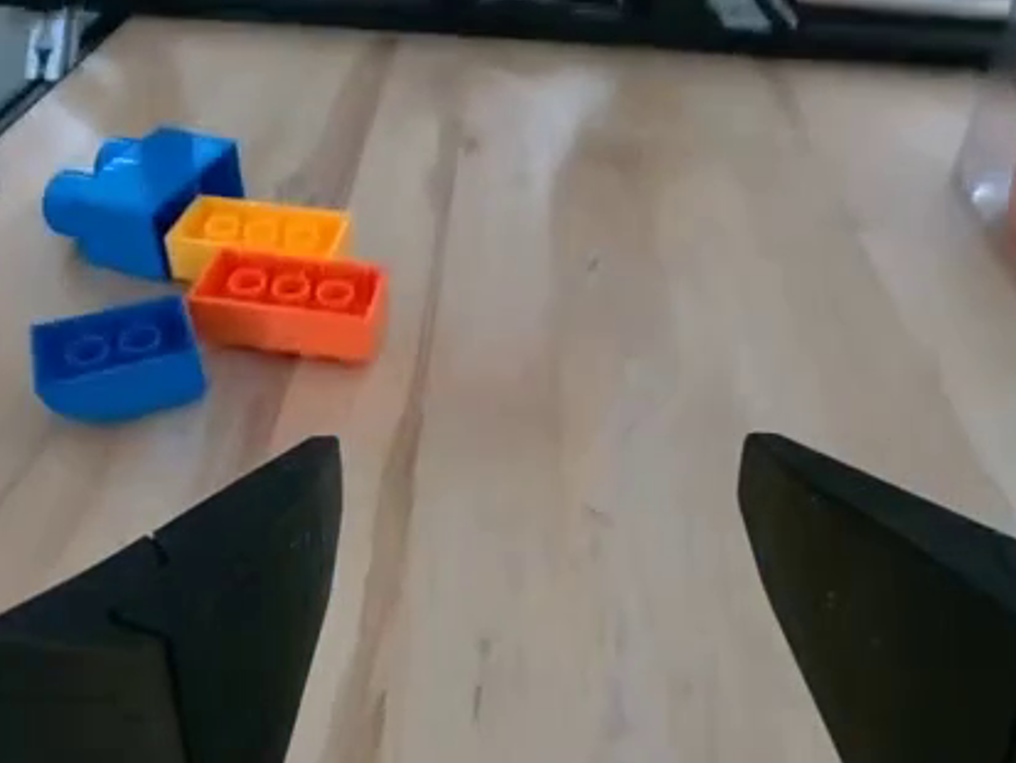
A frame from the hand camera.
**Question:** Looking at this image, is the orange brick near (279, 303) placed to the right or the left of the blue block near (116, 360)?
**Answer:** right

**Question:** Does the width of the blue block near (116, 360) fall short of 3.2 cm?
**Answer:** No

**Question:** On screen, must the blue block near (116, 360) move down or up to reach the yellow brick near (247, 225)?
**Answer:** up

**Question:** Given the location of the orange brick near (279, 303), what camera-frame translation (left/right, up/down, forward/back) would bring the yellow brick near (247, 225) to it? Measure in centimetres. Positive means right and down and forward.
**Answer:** [+2.0, +3.2, -3.1]

